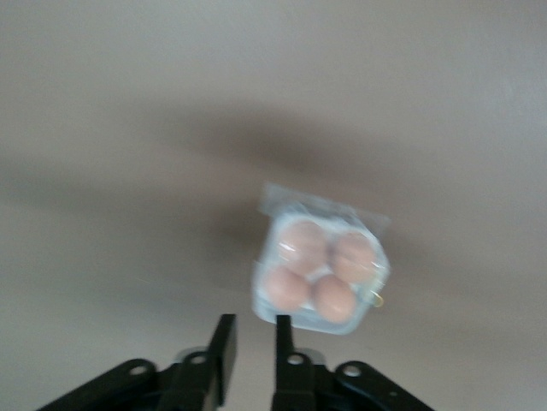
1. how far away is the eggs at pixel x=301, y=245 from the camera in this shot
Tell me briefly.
Estimated at 28 centimeters.
